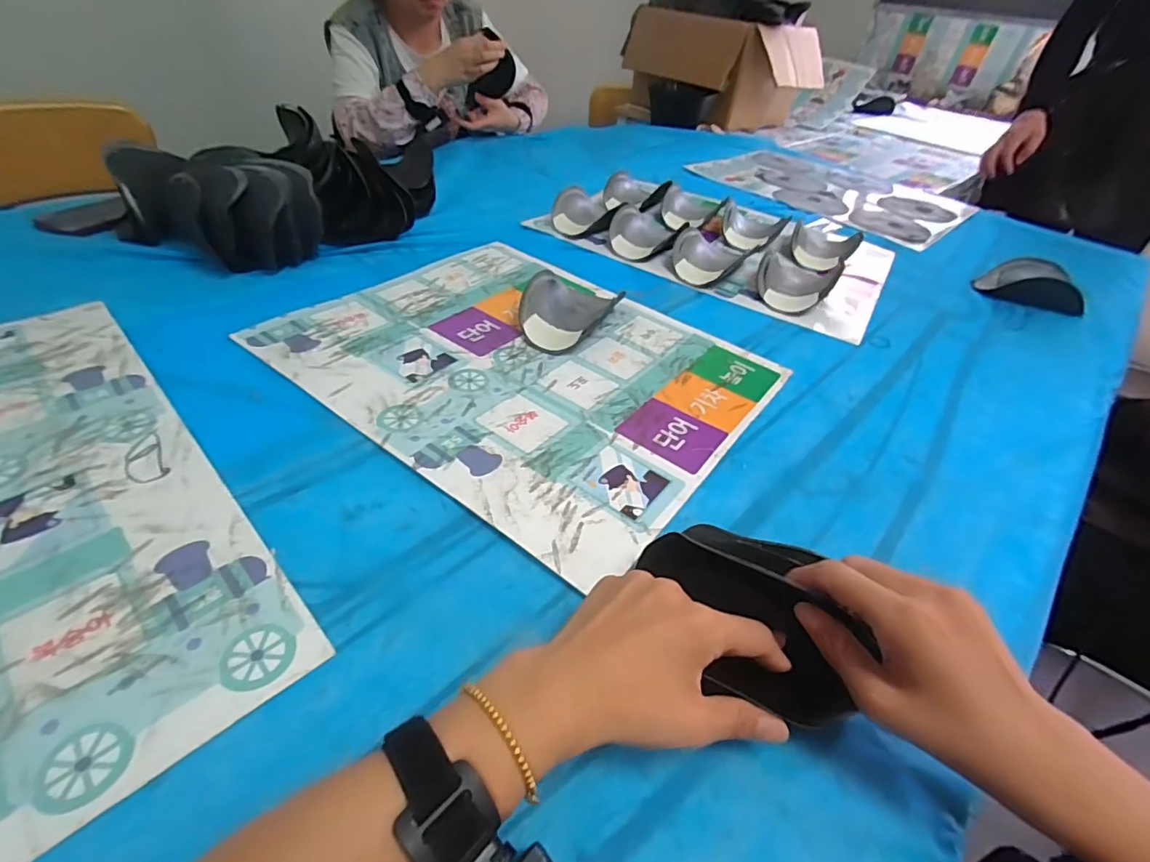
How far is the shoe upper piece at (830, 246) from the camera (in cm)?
85.5
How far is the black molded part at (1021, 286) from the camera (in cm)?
82.9
